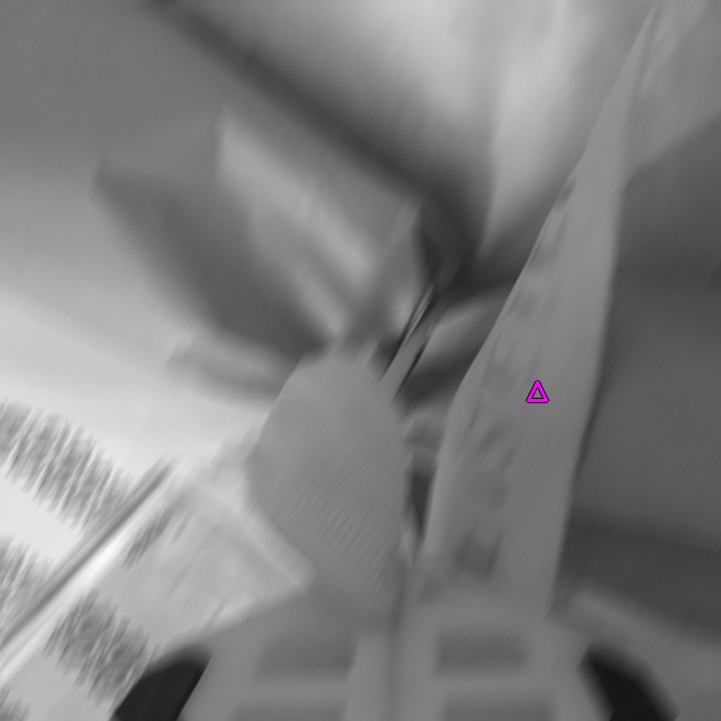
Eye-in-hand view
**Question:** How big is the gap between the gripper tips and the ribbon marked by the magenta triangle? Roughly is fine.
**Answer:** 4 centimeters

